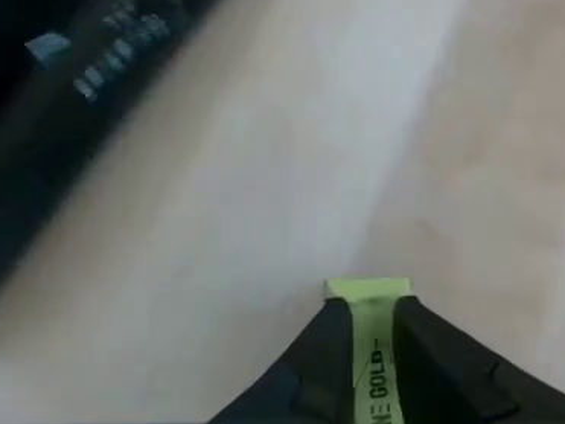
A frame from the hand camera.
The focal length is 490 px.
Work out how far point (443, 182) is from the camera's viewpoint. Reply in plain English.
The photo places point (443, 182) at a depth of 12.2 cm.
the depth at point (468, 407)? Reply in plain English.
Point (468, 407) is at a depth of 6.0 cm.
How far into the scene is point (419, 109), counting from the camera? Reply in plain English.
The camera's distance to point (419, 109) comes out to 12.6 cm.
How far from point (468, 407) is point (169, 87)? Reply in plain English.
Point (169, 87) and point (468, 407) are 9.9 cm apart.
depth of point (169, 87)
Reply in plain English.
Measured from the camera, point (169, 87) is 12.5 cm away.
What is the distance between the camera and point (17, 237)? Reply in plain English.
The range from the camera to point (17, 237) is 11.0 cm.
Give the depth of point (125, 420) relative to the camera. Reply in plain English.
The range from the camera to point (125, 420) is 10.6 cm.
